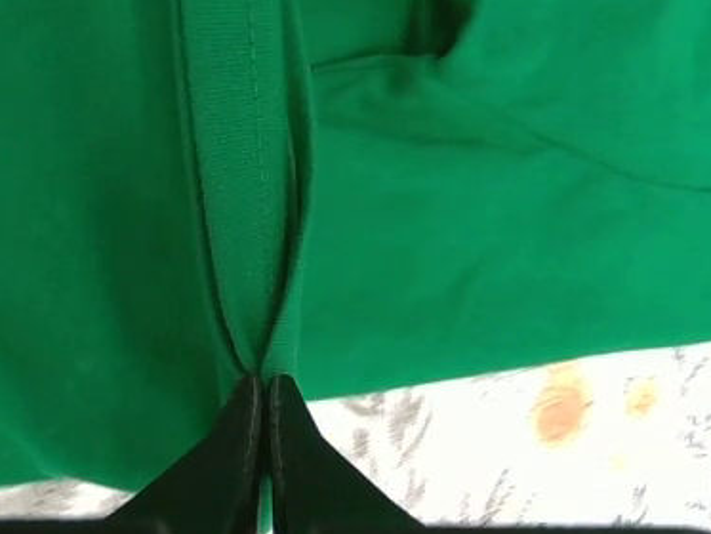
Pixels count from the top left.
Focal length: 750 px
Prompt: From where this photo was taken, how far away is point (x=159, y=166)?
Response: Somewhere near 16.5 centimetres.

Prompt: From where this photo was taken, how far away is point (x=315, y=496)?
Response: Somewhere near 8.5 centimetres.

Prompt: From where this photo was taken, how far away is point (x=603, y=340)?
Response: Somewhere near 26.1 centimetres.

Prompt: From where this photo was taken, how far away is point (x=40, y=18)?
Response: Somewhere near 15.9 centimetres.

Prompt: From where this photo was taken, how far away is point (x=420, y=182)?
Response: Somewhere near 21.5 centimetres.

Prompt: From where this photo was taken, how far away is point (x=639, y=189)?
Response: Somewhere near 25.1 centimetres.

